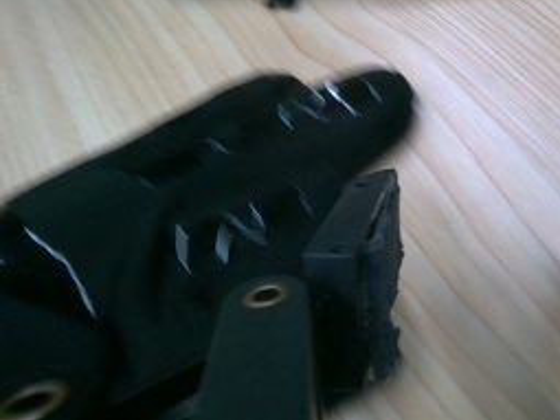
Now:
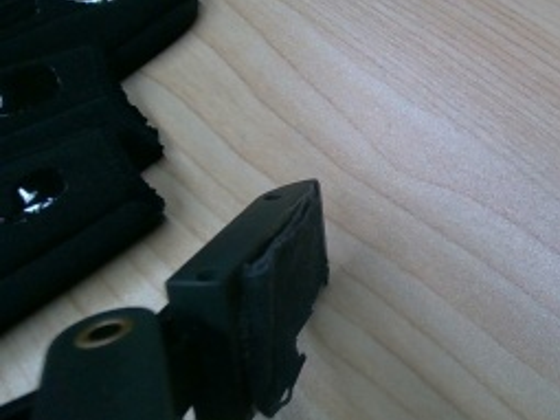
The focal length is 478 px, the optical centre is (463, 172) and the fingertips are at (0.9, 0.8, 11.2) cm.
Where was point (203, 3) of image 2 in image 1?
[417, 112]
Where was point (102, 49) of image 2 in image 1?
[339, 167]
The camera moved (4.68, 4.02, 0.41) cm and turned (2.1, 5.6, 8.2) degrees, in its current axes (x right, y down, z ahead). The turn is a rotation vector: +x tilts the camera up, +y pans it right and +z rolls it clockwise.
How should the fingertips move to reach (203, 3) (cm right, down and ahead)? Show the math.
In image 1: (417, 112)
Lens distortion: small
Corrected for the turn = (417, 112) rotated by (-2.1, -5.6, -8.2) degrees = (363, 140)
Disparity in x = 363 - 203 = 160 px
Pixels from centre = 363 - 463 = -100 px
Depth = (focal length * move right - pixels from centre * move ahead) / disparity = (478 * 4.68 - (-100) * 0.41) / 160 = (2237.04 - (-41)) / 160 = 2278.04 / 160 = 14.2 cm
Right of the camera = (x - centre x) * depth / focal length = (203 - 463) * 14.2 / 478 = -7.7 cm
Down from the camera = (y - centre y) * depth / focal length = (3 - 172) * 14.2 / 478 = -5.0 cm
From the fingertips = (right, down, depth) - fingertips = (-7.7, -5.0, 14.2) - (0.9, 0.8, 11.2) = (-8.6, -5.8, 3.0) cm
Between the fingers? no
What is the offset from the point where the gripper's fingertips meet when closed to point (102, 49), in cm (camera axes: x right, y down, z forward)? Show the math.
In image 1: (339, 167)
Lens distortion: small
Corrected for the turn = (339, 167) rotated by (-2.1, -5.6, -8.2) degrees = (290, 206)
Disparity in x = 290 - 102 = 188 px
Pixels from centre = 290 - 463 = -173 px
Depth = (focal length * move right - pixels from centre * move ahead) / disparity = (478 * 4.68 - (-173) * 0.41) / 188 = (2237.04 - (-70.93)) / 188 = 2307.97 / 188 = 12.3 cm
Right of the camera = (x - centre x) * depth / focal length = (102 - 463) * 12.3 / 478 = -9.3 cm
Down from the camera = (y - centre y) * depth / focal length = (49 - 172) * 12.3 / 478 = -3.2 cm
From the fingertips = (right, down, depth) - fingertips = (-9.3, -3.2, 12.3) - (0.9, 0.8, 11.2) = (-10.2, -4.0, 1.1) cm
Between the fingers? no
